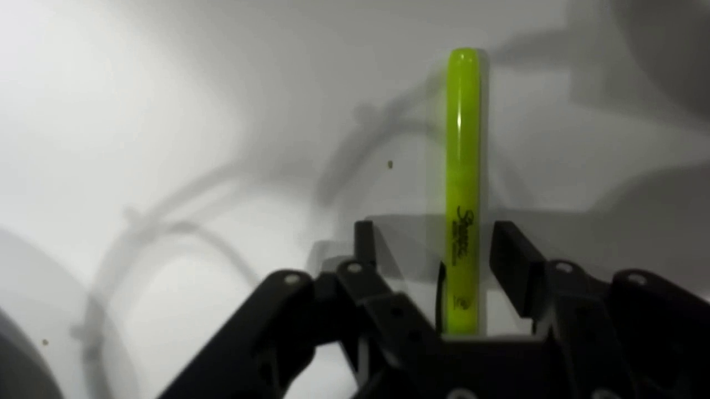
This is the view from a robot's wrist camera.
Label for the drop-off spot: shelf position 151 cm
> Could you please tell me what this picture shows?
A yellow-green Sharpie highlighter lies on a pale surface with shadows across it, between the black fingers of a gripper.
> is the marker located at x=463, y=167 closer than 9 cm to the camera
no
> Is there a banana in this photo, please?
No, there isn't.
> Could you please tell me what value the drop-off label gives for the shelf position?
The label gives a shelf position of 151 cm.
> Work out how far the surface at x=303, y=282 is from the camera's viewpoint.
11.7 cm
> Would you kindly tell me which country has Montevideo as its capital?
Uruguay
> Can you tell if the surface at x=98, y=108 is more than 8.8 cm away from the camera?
yes
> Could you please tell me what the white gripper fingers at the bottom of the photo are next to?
The gripper fingers are actually black, and they are on either side of a yellow-green pen.
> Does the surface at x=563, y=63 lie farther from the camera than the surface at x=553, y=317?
yes
